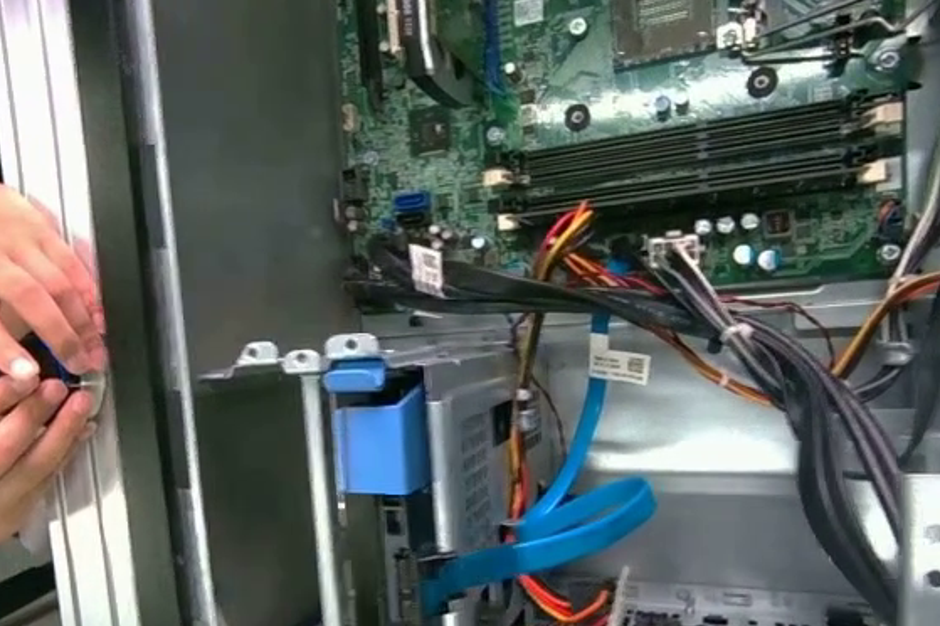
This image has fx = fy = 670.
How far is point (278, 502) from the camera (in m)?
0.284
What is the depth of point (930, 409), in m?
0.197
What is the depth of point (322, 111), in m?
0.326
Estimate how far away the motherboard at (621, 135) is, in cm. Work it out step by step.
Real size ≈ 24.2 cm
Endpoints: (345, 135), (903, 135)
Size in pixels = 903 - 345 = 558 px
Distance = focal length × real size / size in pixels = 670 × 24.2 / 558 = 29.1 cm
